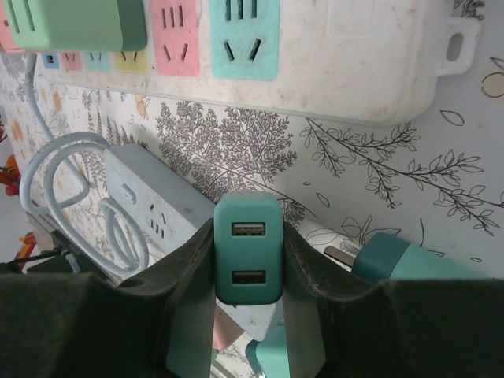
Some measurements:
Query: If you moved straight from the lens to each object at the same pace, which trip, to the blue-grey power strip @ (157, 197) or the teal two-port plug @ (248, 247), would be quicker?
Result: The teal two-port plug
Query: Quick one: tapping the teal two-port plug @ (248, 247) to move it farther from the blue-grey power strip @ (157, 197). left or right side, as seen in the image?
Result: Left
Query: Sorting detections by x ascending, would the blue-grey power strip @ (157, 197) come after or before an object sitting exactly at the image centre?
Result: Before
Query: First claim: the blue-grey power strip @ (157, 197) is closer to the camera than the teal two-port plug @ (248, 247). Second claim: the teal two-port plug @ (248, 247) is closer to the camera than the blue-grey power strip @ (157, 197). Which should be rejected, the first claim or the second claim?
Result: The first claim
